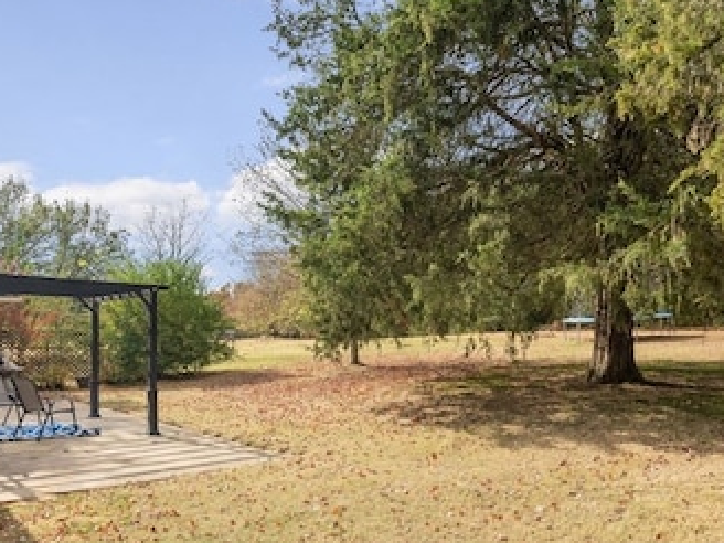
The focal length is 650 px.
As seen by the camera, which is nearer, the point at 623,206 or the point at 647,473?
the point at 647,473

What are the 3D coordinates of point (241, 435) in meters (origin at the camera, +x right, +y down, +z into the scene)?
(-1.80, 2.52, 9.73)

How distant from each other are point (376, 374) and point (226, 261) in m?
22.4

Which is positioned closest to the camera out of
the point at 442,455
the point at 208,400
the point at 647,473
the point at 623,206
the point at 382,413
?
the point at 647,473

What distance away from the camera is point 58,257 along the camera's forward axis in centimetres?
3979

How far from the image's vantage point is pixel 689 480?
6018 mm

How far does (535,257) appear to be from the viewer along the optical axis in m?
10.6

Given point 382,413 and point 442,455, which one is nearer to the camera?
point 442,455

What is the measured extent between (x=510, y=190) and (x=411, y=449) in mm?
4642

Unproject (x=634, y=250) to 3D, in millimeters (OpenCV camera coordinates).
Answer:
(3414, -241, 7905)

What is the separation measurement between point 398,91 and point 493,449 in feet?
17.5

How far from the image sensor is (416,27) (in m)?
9.56

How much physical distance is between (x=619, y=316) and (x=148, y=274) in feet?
41.8

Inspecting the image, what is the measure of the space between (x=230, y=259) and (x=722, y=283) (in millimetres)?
29374

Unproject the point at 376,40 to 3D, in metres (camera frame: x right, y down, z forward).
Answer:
(0.26, -3.41, 10.16)

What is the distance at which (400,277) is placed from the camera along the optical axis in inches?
408

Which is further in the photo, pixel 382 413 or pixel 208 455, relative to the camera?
pixel 382 413

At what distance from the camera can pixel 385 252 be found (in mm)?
10275

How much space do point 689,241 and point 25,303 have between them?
16348 millimetres

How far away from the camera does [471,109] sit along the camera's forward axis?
34.9ft

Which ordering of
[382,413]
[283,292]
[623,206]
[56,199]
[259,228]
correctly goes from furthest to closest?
[56,199] > [283,292] > [259,228] > [382,413] > [623,206]

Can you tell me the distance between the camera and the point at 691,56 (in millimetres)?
6853

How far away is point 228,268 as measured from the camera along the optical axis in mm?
39391
